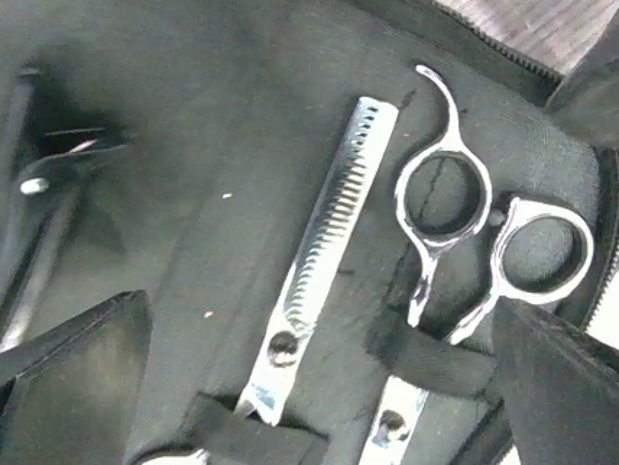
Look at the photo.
depth of the spot at (97, 317) (cm): 12.7
the spot at (467, 461) camera distance (cm): 18.3
more distant: the spot at (18, 45) or the spot at (564, 262): spot at (564, 262)
distance from camera to the spot at (333, 448) (cm): 18.7
nearer of the spot at (423, 55) and the spot at (103, 388): spot at (103, 388)
distance the spot at (423, 55) to the spot at (97, 317) (cm): 9.6
the spot at (18, 45) → the spot at (333, 448) length (cm): 13.6
